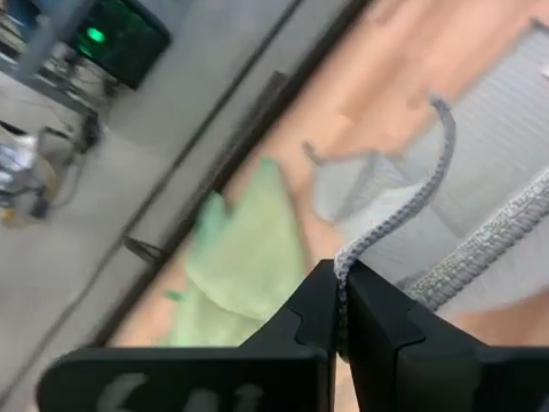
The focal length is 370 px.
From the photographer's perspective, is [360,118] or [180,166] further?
[180,166]

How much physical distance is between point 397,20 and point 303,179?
0.209m

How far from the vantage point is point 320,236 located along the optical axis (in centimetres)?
37.4

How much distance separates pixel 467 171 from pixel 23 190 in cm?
345.9

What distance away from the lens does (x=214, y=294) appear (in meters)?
0.409

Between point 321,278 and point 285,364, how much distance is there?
0.055 m

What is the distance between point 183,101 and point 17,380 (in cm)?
193.9

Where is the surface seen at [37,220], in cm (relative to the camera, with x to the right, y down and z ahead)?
(-174.9, 10.7, 285.0)

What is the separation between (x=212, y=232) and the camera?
42.4 centimetres

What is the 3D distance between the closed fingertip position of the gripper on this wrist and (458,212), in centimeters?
24.4

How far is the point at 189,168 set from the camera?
1.958 m

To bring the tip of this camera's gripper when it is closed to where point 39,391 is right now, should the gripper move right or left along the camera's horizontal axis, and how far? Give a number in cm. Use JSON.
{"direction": "left", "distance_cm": 4.1}

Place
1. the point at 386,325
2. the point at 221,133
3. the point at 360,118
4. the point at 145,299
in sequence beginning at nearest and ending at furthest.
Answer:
the point at 386,325 → the point at 360,118 → the point at 145,299 → the point at 221,133

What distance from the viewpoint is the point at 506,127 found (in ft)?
0.998

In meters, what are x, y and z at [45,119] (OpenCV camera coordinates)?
(-1.744, -0.659, 2.943)

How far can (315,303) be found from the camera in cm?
7.4

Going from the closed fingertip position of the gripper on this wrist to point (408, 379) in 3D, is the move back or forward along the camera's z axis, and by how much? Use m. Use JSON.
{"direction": "back", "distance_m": 0.056}

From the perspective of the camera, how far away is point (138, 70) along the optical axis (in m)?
2.541

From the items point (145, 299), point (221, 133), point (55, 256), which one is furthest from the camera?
point (55, 256)

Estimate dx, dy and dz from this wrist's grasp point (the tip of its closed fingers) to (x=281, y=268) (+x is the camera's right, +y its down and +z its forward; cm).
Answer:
(-1.0, 4.1, 25.3)

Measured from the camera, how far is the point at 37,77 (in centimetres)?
265.0

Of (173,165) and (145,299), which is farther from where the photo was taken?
(173,165)

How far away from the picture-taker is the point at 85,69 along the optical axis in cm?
272.4

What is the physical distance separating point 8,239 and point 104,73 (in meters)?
1.518

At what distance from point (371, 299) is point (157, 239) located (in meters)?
0.467

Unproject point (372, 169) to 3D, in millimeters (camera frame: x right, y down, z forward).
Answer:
(99, -36, 369)

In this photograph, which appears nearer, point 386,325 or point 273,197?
point 386,325
